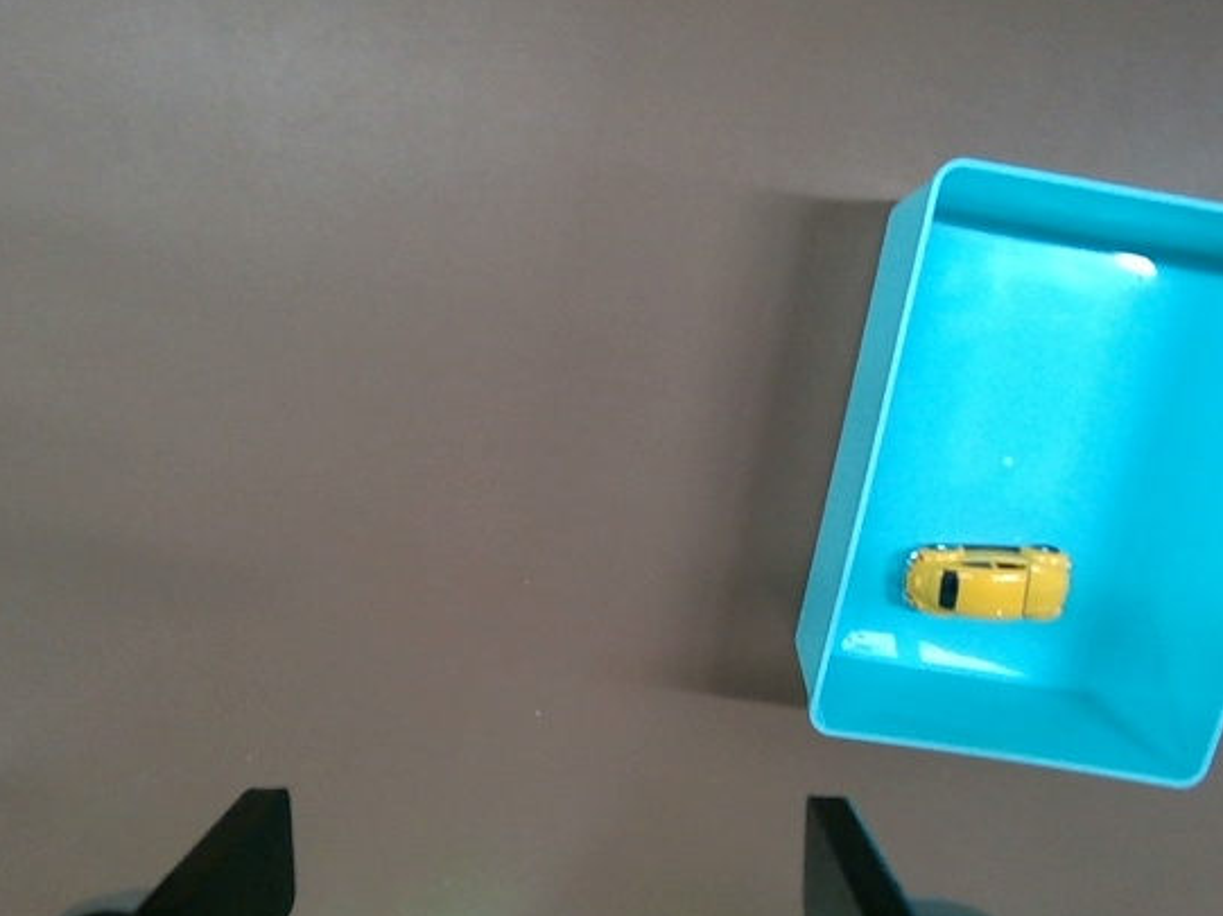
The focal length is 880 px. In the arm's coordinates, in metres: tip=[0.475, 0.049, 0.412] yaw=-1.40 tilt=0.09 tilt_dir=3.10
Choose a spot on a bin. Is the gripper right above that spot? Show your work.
Bin: pixel (846, 559)
Going straight down, the gripper lands at: (602, 458)
Error right in the image ≈ 0.132 m
Error up in the image ≈ -0.036 m
Image right, in the arm's axes = (cos(yaw), sin(yaw)) = (cos(-1.40), sin(-1.40)) = (0.170, -0.985)
Image up, in the arm's axes = (-sin(yaw), cos(yaw)) = (0.985, 0.170)
Move = error right * image right + error up * image up = 0.132 * (0.170, -0.985) + (-0.036) * (0.985, 0.170) = (-0.013, -0.136) m
Target = tip + move = (0.475, 0.049) + (-0.013, -0.136) = (0.462, -0.087) m
Length of the move = sqrt((-0.013)^2 + (-0.136)^2) = 0.137 m
Lined up (within 0.02 m)? 0.137 >= 0.02, so no
